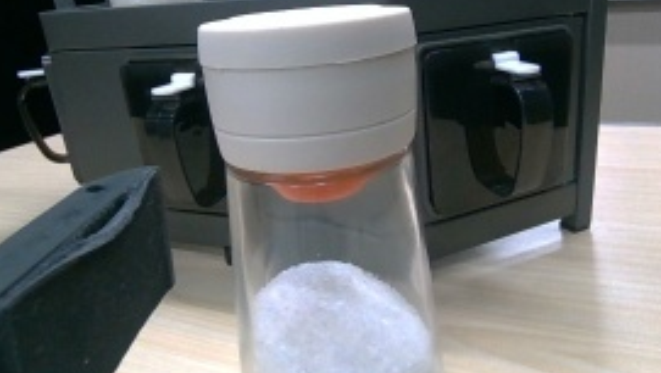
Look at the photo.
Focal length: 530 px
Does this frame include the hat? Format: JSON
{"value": false}
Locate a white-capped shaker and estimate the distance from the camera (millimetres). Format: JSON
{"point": [318, 220], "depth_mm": 134}
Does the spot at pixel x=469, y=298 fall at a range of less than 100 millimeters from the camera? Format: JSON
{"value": false}
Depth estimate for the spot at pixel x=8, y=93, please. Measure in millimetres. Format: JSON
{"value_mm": 1500}
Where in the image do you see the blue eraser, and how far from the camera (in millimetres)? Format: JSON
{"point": null, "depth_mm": null}
